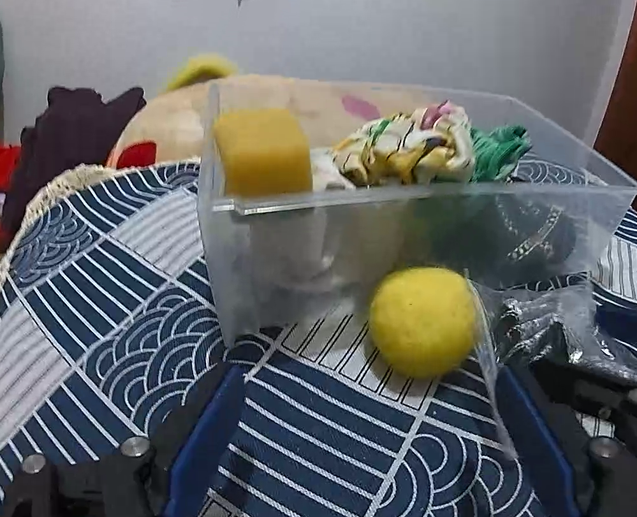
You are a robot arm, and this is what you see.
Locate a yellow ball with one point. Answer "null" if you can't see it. (423,321)
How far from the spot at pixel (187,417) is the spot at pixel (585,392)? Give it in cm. 13
